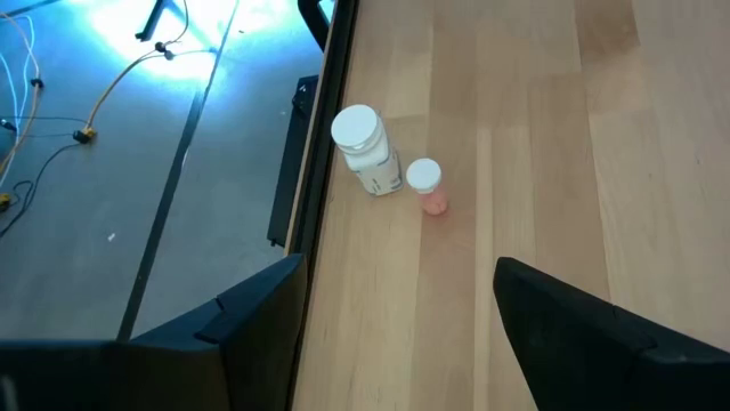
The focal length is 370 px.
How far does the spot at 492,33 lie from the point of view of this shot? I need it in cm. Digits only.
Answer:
38.8
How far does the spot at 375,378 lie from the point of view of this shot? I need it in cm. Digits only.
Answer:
29.5
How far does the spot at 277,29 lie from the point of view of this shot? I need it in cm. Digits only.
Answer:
194.8
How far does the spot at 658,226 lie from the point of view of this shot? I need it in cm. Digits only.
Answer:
27.1
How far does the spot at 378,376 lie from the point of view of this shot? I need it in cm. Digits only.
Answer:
29.5
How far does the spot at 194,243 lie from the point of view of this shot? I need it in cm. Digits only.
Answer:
155.1
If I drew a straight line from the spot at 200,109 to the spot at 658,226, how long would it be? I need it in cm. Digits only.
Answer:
202.3
